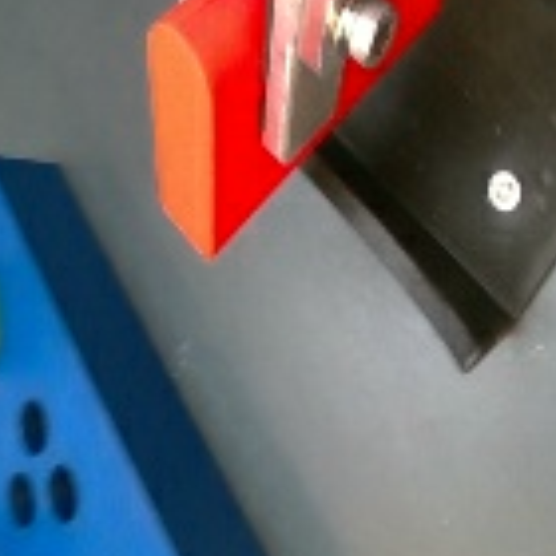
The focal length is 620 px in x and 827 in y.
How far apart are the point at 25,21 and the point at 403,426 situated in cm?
26.1

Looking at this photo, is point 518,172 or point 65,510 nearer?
point 518,172

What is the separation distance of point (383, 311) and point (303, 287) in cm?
3.4

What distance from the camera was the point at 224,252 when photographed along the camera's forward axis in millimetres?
281

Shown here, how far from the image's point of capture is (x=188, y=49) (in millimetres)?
123

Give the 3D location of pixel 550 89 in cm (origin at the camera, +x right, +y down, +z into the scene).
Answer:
(9.1, -4.8, 21.4)

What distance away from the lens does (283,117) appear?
0.428 feet

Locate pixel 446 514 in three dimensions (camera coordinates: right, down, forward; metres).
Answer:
(0.061, 0.064, 0.241)

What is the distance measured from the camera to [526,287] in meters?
0.220

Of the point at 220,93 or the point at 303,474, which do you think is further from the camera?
the point at 303,474

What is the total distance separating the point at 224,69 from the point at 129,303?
193mm

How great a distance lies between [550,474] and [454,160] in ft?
0.283

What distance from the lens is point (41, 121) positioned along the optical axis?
33.2 centimetres

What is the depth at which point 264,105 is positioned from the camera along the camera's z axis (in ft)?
0.460

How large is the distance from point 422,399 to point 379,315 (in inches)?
1.11

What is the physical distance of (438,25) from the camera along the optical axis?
229 mm

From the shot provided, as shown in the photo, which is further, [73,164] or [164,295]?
[73,164]

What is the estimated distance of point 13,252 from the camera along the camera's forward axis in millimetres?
273

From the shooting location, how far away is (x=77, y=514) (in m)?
0.258

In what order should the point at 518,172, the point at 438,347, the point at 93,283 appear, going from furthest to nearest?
the point at 93,283
the point at 438,347
the point at 518,172

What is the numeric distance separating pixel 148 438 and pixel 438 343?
0.120 meters

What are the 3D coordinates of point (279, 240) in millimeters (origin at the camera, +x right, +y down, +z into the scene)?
(0, -12, 268)

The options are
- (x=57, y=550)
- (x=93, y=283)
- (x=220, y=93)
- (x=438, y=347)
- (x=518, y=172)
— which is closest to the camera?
(x=220, y=93)
